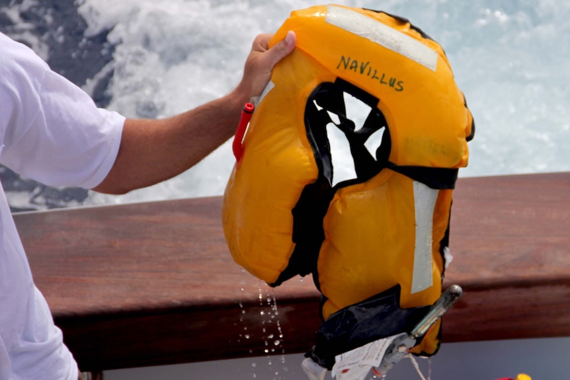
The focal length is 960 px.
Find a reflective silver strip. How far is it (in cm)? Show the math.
Pixel: (423, 236)
Endpoints: (420, 291), (424, 185)
Span in pixels = √((424 − 420)² + (291 − 185)²) = 106 px
Actual span ≈ 19.0 cm
Depth = focal length × actual span ÷ span in pixels = 960 × 19.0 ÷ 106 = 172.1 cm
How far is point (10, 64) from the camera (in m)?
1.709
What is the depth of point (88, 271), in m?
2.528
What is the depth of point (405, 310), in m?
1.763
